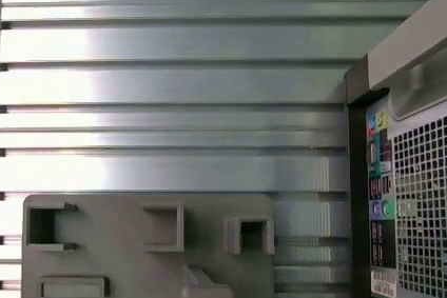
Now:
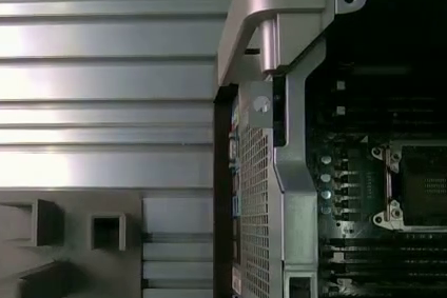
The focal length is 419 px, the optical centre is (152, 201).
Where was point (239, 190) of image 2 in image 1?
[391, 193]
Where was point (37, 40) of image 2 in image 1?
[156, 43]
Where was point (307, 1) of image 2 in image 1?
out of view
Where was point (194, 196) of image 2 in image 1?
[324, 199]
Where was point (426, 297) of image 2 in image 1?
out of view
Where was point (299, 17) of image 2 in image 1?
out of view
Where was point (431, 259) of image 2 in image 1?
out of view
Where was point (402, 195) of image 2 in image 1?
out of view
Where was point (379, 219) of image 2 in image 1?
out of view
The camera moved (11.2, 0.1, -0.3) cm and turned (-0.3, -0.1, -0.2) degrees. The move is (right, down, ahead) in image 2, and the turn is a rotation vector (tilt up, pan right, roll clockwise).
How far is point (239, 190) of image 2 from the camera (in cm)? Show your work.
Match in image 1: (391, 193)
Lens distortion: small
Without the rotation = (391, 193) rotated by (0.3, 0.1, 0.2) degrees = (392, 192)
Disparity in x = 392 − 239 = 153 px
Pixels from centre = 392 − 152 = 240 px
Depth = (focal length × move right − pixels from centre × move ahead) / disparity = (419 × 11.2 − 240 × (-0.3)) / 153 = (4692.8 − (-72)) / 153 = 4764.8 / 153 = 31.1 cm
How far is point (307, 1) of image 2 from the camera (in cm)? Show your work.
Match in image 1: out of view, so can't triangulate
Depth ≈ 19.7 cm
